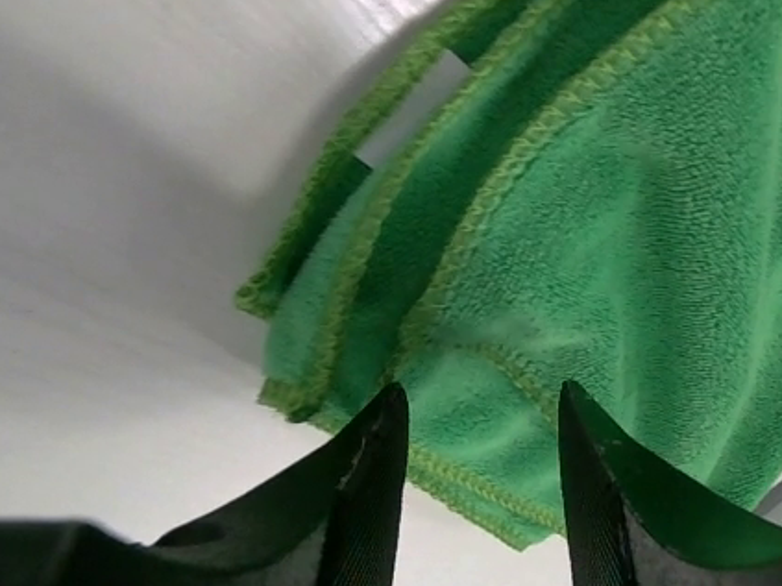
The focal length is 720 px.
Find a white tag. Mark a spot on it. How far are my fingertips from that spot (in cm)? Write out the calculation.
Where the fingertips would meet: pixel (474, 387), depth ~ 14.9 cm
White tag: pixel (448, 74), depth ~ 14.4 cm
Ahead = object depth - fingertip depth = 14.4 - 14.9 = -0.5 cm
Right of the fingertips ~ -0.5 cm
Down from the fingertips ~ -6.3 cm
Total distance = sqrt(ahead**2 + right**2 + down**2) = sqrt((-0.5)**2 + (-0.5)**2 + (-6.3)**2) = 6.3 cm
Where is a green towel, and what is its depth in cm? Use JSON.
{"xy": [764, 100], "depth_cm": 15.7}
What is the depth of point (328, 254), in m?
0.150
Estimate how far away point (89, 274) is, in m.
0.138
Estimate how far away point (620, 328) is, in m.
0.190
